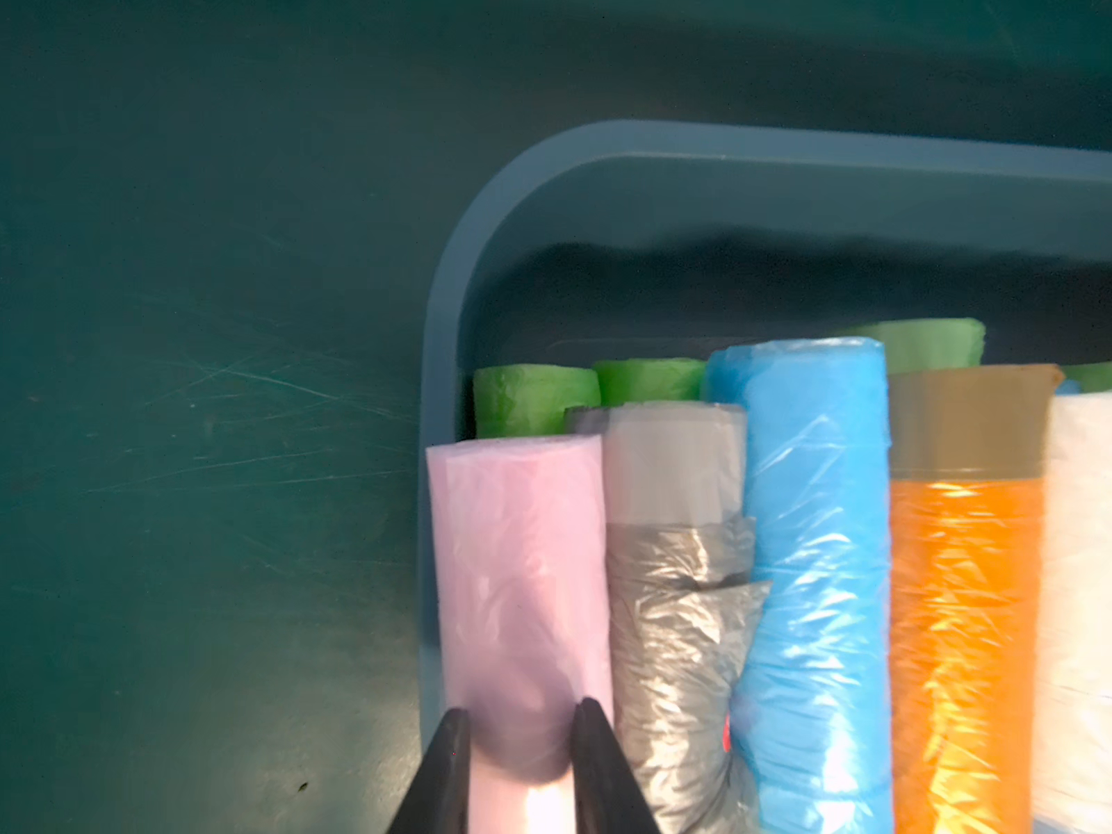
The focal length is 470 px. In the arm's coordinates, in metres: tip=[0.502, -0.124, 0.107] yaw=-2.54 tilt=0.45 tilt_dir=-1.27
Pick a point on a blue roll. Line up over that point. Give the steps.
Blue roll: pixel (815, 541)
Spot straight below the gripper: (513, 714)
Gap right in the image ~ 0.074 m
Gap up in the image ~ 0.029 m
Image right, in the arm's axes = (cos(yaw), sin(yaw)) = (cos(-2.54), sin(-2.54)) = (-0.824, -0.566)
Image up, in the arm's axes = (-sin(yaw), cos(yaw)) = (0.566, -0.824)
Move = gap right * image right + gap up * image up = 0.074 * (-0.824, -0.566) + 0.029 * (0.566, -0.824) = (-0.045, -0.066) m
Goal = tip + move = (0.502, -0.124) + (-0.045, -0.066) = (0.457, -0.190) m
Length of the move = sqrt((-0.045)**2 + (-0.066)**2) = 0.080 m
Lined up already (within 0.02 m)? 0.080 >= 0.02, so no
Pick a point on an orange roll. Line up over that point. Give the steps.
Orange roll: pixel (968, 614)
Spot straight below the gripper: (513, 714)
Gap right in the image ~ 0.119 m
Gap up in the image ~ 0.011 m
Image right, in the arm's axes = (cos(yaw), sin(yaw)) = (cos(-2.54), sin(-2.54)) = (-0.824, -0.566)
Image up, in the arm's axes = (-sin(yaw), cos(yaw)) = (0.566, -0.824)
Move = gap right * image right + gap up * image up = 0.119 * (-0.824, -0.566) + 0.011 * (0.566, -0.824) = (-0.092, -0.076) m
Goal = tip + move = (0.502, -0.124) + (-0.092, -0.076) = (0.410, -0.200) m
Length of the move = sqrt((-0.092)**2 + (-0.076)**2) = 0.119 m
Lined up already (within 0.02 m)? 0.119 >= 0.02, so no
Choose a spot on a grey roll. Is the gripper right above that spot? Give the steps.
Grey roll: pixel (671, 577)
Spot straight below the gripper: (513, 714)
Gap right in the image ~ 0.037 m
Gap up in the image ~ 0.023 m
Image right, in the arm's axes = (cos(yaw), sin(yaw)) = (cos(-2.54), sin(-2.54)) = (-0.824, -0.566)
Image up, in the arm's axes = (-sin(yaw), cos(yaw)) = (0.566, -0.824)
Move = gap right * image right + gap up * image up = 0.037 * (-0.824, -0.566) + 0.023 * (0.566, -0.824) = (-0.017, -0.040) m
Goal = tip + move = (0.502, -0.124) + (-0.017, -0.040) = (0.485, -0.164) m
Length of the move = sqrt((-0.017)**2 + (-0.040)**2) = 0.043 m
Lined up (within 0.02 m)? 0.043 >= 0.02, so no
